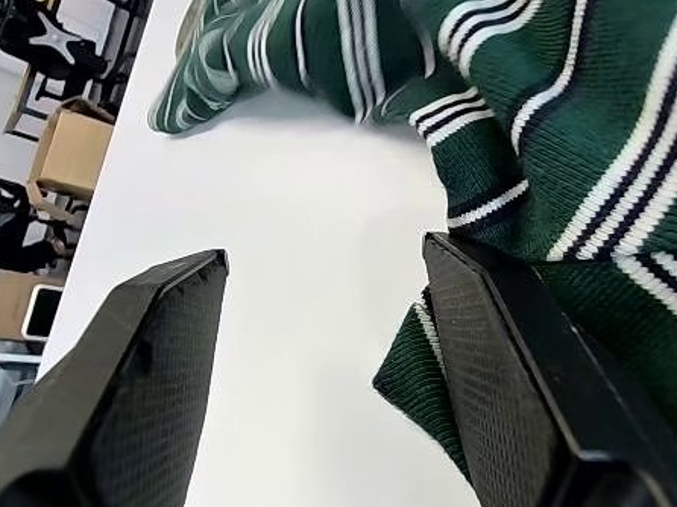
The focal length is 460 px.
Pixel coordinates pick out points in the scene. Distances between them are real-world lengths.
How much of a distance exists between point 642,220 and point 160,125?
1.045ft

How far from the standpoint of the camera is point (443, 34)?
0.099 m

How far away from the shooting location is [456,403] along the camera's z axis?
3.29 inches

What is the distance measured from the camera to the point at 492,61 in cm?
9.0

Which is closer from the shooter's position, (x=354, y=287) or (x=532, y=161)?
(x=532, y=161)

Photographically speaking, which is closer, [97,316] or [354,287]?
[97,316]

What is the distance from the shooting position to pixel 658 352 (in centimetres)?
7.1

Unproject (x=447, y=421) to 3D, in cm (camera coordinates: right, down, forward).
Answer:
(2.0, 3.1, 8.9)

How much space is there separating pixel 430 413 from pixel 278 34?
0.391ft

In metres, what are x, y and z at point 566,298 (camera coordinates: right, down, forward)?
(0.038, 0.007, 0.081)

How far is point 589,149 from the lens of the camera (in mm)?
77

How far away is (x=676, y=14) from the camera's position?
0.069 m

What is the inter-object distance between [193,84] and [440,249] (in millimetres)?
224

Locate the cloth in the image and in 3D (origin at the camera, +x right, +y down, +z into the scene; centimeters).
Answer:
(586, 76), at (4.1, -2.9, 7.9)

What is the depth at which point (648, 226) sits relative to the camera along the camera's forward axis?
7.3 centimetres

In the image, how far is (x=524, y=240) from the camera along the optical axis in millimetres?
85

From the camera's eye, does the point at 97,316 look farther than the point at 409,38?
No
